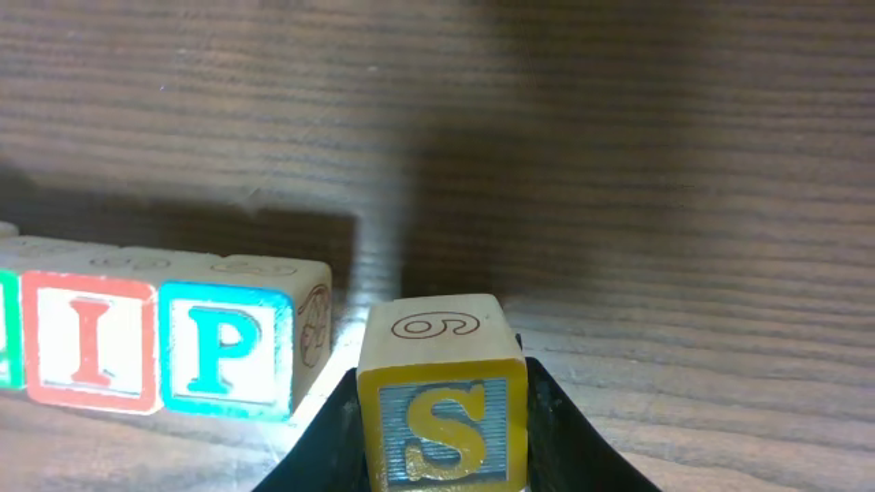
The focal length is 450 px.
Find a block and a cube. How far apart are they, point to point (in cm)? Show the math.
Block: pixel (442, 364), depth: about 7.4 cm
Cube: pixel (89, 291), depth: about 9.3 cm
Offset in the image plane: about 7.5 cm
Depth offset = 9.3 - 7.4 = 1.9 cm
Total distance = sqrt(offset in the image plane^2 + depth offset^2) = sqrt(7.5^2 + 1.9^2) = 7.7 cm
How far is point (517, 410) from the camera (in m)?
0.076
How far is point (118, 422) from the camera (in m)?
0.132
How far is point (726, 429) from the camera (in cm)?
12.2
